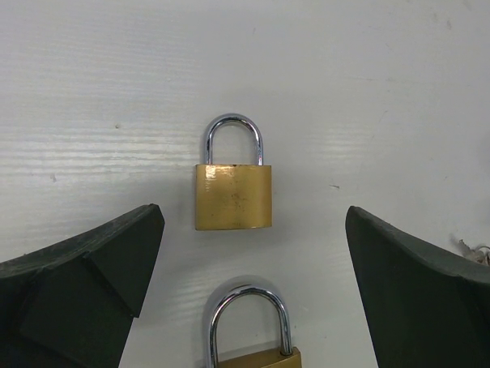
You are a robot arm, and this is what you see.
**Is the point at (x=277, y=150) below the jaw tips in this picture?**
No.

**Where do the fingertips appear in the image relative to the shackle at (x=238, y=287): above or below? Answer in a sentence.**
The fingertips appear above the shackle at (x=238, y=287) in the image.

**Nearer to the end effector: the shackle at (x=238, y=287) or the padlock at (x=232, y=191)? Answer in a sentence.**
It's the padlock that's closer.

